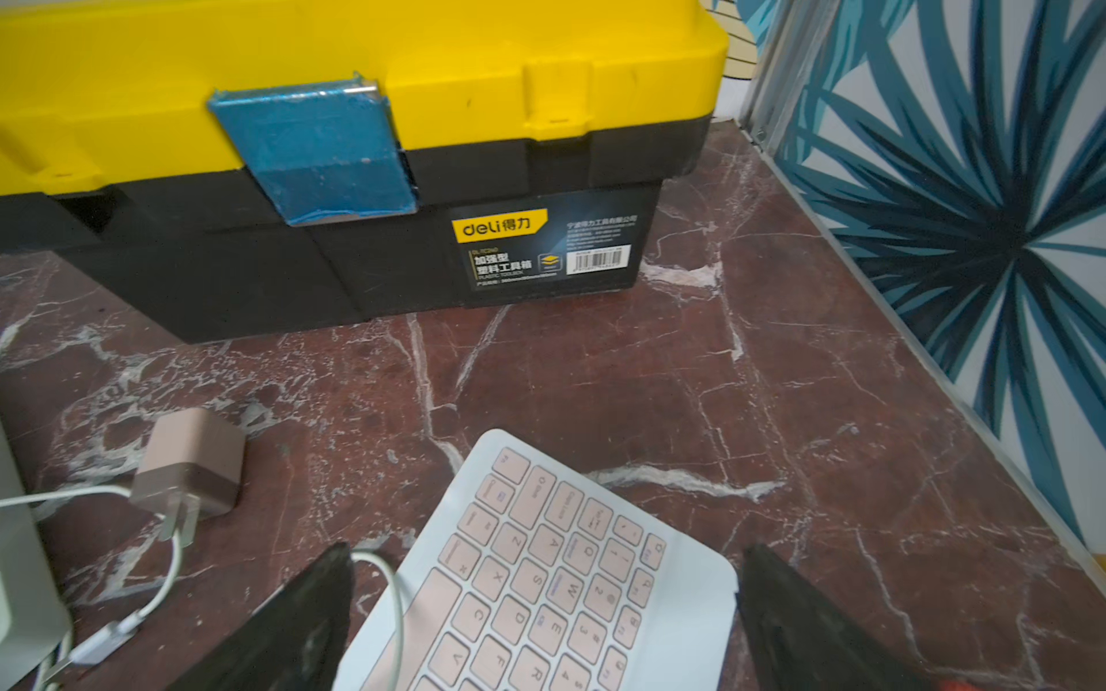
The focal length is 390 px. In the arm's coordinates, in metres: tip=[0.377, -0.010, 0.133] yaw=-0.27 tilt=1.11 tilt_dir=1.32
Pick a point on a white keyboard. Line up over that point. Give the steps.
White keyboard: at (559, 593)
Going straight down, the gripper lands at: (553, 608)
Gap right in the image ≈ 0.003 m
Gap up in the image ≈ 0.005 m
Image right, in the arm's axes = (cos(yaw), sin(yaw)) = (cos(-0.27), sin(-0.27)) = (0.964, -0.267)
Image up, in the arm's axes = (-sin(yaw), cos(yaw)) = (0.267, 0.964)
Move = gap right * image right + gap up * image up = 0.003 * (0.964, -0.267) + 0.005 * (0.267, 0.964) = (0.004, 0.004) m
Goal = tip + move = (0.377, -0.010) + (0.004, 0.004) = (0.381, -0.006) m
Length of the move = sqrt(0.004^2 + 0.004^2) = 0.006 m
Lined up already (within 0.02 m)? 0.006 < 0.02, so yes
